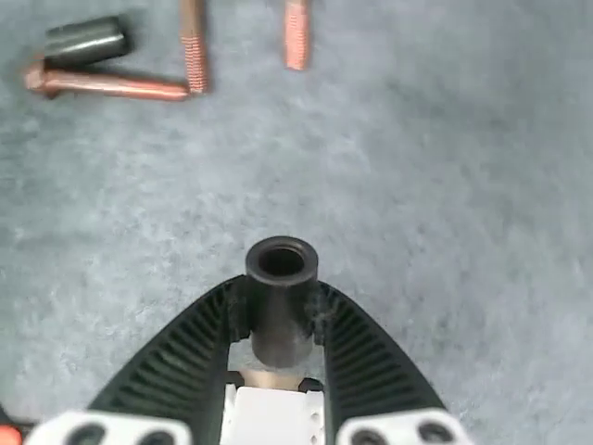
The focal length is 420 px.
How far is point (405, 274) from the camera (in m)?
0.246
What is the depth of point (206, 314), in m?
0.111
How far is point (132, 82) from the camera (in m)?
0.206
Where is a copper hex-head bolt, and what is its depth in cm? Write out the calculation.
Location: (301, 48)
Opposite edges: (284, 35), (309, 35)
Size in the image = 309 - 284 = 25 px
Actual size ~ 1.2 cm
Distance = focal length * actual size / size in the image = 420 * 1.2 / 25 = 20.2 cm
